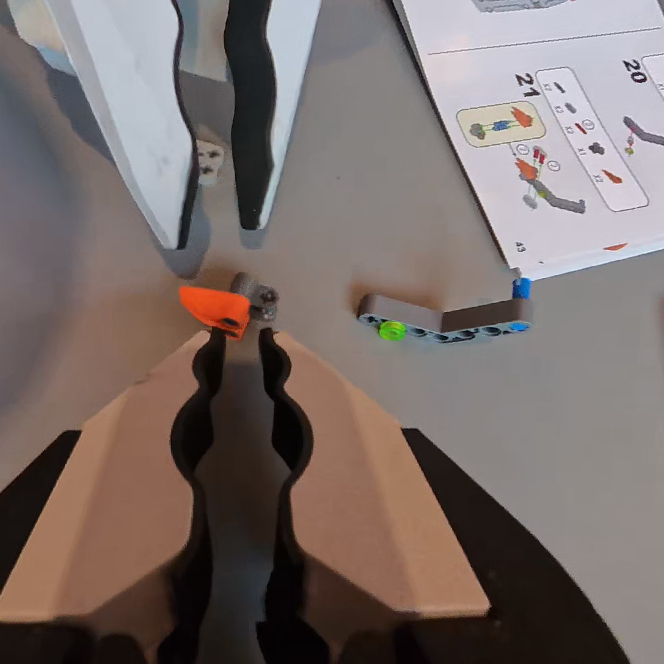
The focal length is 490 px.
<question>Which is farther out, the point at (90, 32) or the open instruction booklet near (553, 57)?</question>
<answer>The open instruction booklet near (553, 57)</answer>
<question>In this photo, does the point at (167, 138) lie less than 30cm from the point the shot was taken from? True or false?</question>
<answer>True</answer>
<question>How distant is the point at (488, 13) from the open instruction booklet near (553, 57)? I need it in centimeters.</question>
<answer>About 3.3cm</answer>
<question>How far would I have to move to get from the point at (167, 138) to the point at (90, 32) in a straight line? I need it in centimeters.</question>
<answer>About 2.5cm</answer>
